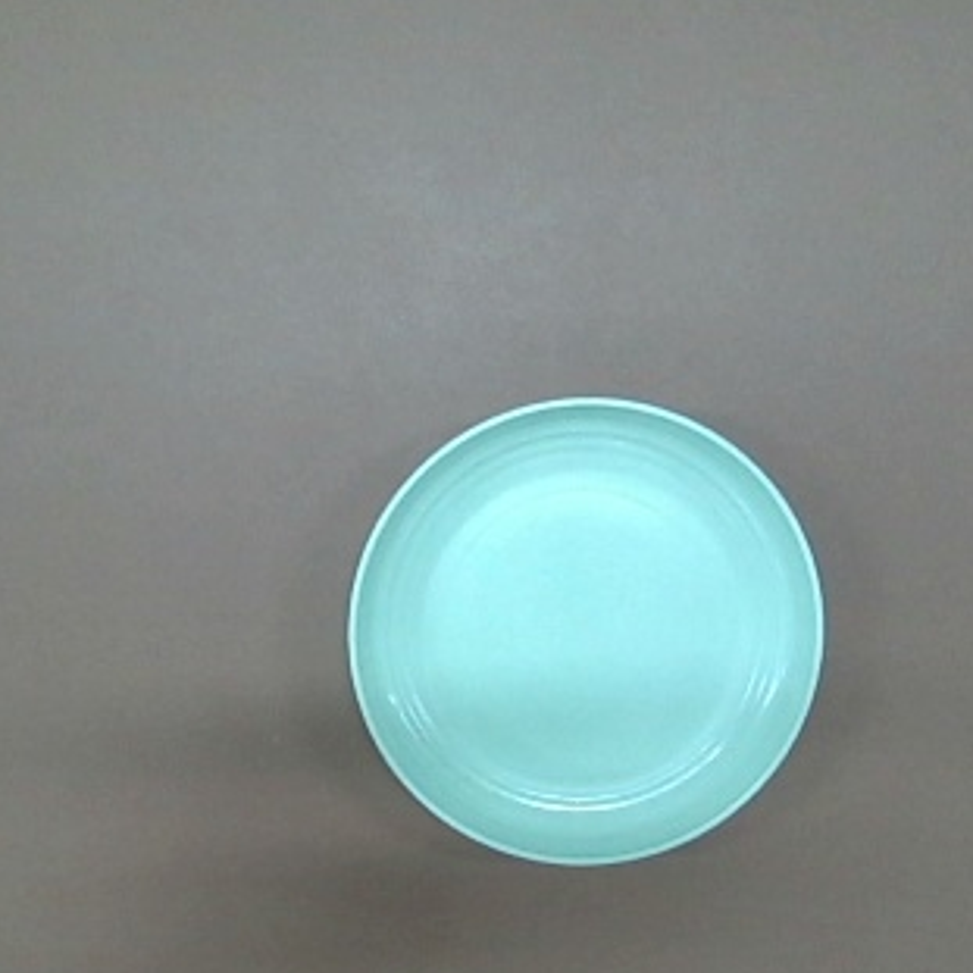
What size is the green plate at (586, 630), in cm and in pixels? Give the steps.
True size ~ 19.5 cm
Opposite edges: (351, 633), (821, 633)
Size in the image = 821 - 351 = 470 px
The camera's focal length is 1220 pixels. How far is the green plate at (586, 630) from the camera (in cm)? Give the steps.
Depth = focal length * true size / size in the image = 1220 * 19.5 / 470 = 50.6 cm
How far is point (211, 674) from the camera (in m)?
0.535
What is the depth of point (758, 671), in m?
0.519
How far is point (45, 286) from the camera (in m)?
0.510
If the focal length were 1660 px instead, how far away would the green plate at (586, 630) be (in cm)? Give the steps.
Depth = focal length * true size / size in the image = 1660 * 19.5 / 470 = 68.9 cm
